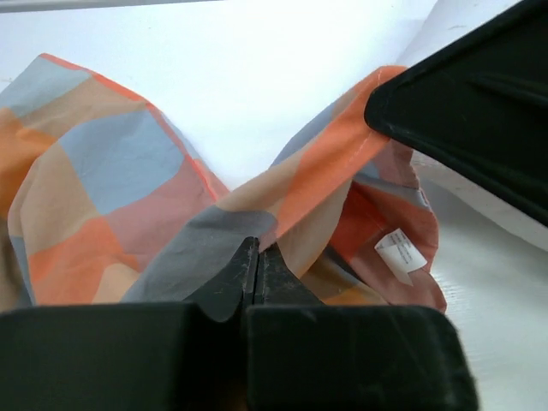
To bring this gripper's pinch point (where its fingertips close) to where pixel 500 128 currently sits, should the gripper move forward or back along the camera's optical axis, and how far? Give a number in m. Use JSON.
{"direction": "back", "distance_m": 0.063}

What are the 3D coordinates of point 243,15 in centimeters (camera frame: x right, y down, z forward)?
(-4.6, -27.5, 47.0)

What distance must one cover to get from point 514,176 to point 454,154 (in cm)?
1.6

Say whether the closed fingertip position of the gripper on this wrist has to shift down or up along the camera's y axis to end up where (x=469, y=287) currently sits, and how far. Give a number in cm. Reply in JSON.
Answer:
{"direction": "down", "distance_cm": 5.6}

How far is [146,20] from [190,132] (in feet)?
0.70

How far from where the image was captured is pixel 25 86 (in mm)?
399

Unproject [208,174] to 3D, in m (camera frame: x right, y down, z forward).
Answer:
(-0.065, -0.035, 0.320)

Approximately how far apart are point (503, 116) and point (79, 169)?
342 mm

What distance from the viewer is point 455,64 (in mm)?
91

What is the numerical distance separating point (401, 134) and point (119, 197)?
0.28m

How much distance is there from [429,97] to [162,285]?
0.430 ft

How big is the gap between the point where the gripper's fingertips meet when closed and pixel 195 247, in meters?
0.03

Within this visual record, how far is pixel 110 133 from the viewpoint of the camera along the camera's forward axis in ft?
1.14

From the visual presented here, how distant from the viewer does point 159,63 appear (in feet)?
1.40

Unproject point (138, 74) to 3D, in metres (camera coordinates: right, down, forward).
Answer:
(-0.174, -0.171, 0.418)

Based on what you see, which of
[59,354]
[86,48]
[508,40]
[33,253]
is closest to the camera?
[59,354]

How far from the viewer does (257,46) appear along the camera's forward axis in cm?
44.3

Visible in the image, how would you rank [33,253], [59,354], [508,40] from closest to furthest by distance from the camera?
[59,354], [508,40], [33,253]

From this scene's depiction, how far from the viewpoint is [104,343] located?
3.2cm

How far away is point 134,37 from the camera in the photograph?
44.9 centimetres

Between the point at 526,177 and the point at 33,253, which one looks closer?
the point at 526,177

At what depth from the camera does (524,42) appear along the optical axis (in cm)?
7.9

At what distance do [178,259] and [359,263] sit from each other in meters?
0.19

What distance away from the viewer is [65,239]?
0.943 ft

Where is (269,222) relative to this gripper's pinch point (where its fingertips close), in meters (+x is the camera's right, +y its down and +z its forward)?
(0.003, -0.011, -0.006)

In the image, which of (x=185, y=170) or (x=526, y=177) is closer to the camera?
(x=526, y=177)

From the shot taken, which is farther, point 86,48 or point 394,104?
point 86,48
